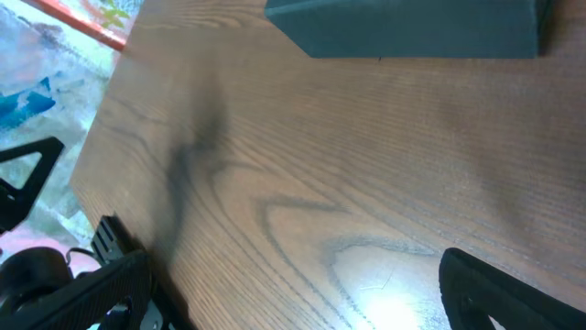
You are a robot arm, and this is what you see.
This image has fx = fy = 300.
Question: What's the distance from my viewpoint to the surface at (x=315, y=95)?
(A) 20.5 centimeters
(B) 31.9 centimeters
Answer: B

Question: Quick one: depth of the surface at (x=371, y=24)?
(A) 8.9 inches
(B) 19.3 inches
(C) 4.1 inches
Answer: A

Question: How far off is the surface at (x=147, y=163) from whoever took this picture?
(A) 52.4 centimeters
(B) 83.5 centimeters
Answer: A

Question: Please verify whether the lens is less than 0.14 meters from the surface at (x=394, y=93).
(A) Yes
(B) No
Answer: B

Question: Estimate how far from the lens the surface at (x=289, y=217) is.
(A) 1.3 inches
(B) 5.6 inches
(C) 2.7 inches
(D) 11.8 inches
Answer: D

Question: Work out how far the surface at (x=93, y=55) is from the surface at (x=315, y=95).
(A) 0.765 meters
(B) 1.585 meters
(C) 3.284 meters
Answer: A

